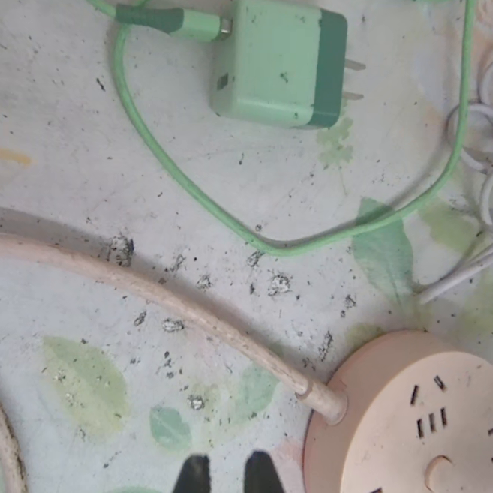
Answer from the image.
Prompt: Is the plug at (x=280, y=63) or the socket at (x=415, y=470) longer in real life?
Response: socket

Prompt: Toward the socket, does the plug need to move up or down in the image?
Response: down

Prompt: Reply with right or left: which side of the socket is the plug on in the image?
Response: left

